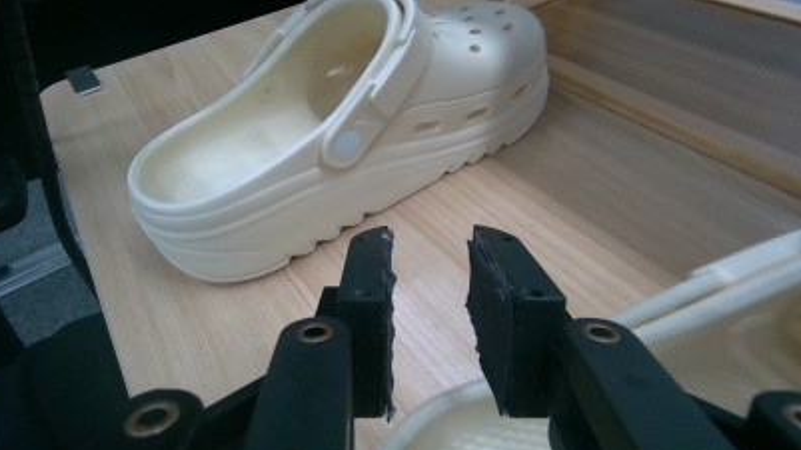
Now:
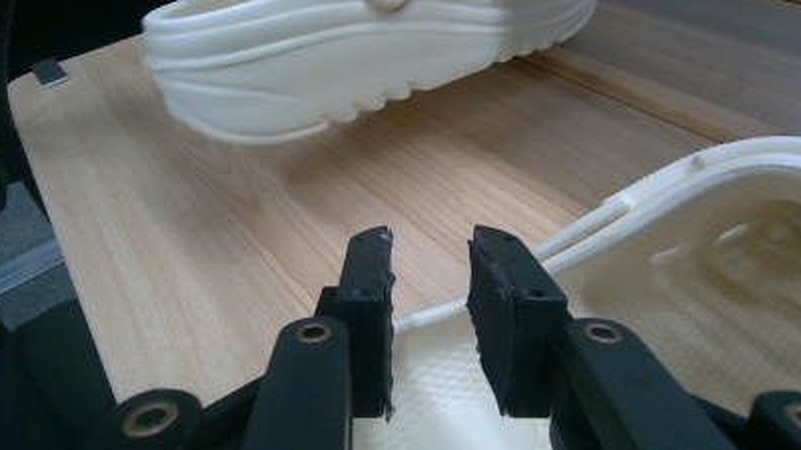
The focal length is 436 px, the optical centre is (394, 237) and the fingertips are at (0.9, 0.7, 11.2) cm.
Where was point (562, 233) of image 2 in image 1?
[647, 303]
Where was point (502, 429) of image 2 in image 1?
out of view
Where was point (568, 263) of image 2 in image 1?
[653, 337]
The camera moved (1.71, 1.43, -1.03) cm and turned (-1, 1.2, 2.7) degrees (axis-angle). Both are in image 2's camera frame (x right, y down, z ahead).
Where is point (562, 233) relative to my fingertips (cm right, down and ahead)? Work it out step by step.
Same point in image 1: (647, 303)
Lens distortion: small
With the camera's turn undone = (647, 303) rotated by (1, -1.2, -2.7) degrees = (637, 283)
Parallax in x = 637 - 562 = 75 px
Pixels from centre = 637 - 394 = 243 px
Depth = (focal length · move right - pixels from centre · move ahead) / parallax = (436 · 1.71 - 243 · (-1.03)) / 75 = (745.56 - (-250.29)) / 75 = 995.85 / 75 = 13.3 cm
Right of the camera = (x - centre x) · depth / focal length = (562 - 394) · 13.3 / 436 = 5.1 cm
Down from the camera = (y - centre y) · depth / focal length = (233 - 237) · 13.3 / 436 = -0.1 cm
From the fingertips = (right, down, depth) - fingertips = (5.1, -0.1, 13.3) - (0.9, 0.7, 11.2) = (4.2, -0.8, 2.1) cm
Is that point where the fingertips would close? no
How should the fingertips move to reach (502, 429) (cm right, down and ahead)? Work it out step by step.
Same point in image 1: out of view, so can't triangulate
Estimated depth ≈ 15.3 cm
Right of the camera = (x - centre x) · depth / focal length = (502 - 394) · 15.3 / 436 = 3.8 cm
Down from the camera = (y - centre y) · depth / focal length = (429 - 237) · 15.3 / 436 = 6.7 cm
From the fingertips = (right, down, depth) - fingertips = (3.8, 6.7, 15.3) - (0.9, 0.7, 11.2) = (2.9, 6.0, 4.1) cm
Is that point where the fingertips would close? no
